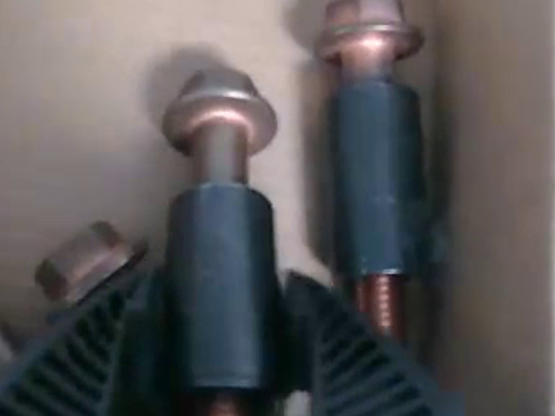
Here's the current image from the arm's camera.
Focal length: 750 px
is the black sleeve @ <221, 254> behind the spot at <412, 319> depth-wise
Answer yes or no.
no

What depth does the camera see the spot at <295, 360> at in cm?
approx. 11.6 centimetres

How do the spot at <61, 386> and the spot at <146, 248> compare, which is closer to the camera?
the spot at <61, 386>

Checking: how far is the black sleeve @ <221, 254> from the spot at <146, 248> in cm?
approx. 2.6 centimetres

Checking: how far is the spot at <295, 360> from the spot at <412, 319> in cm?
approx. 3.2 centimetres

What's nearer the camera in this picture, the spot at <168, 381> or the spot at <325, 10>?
the spot at <168, 381>

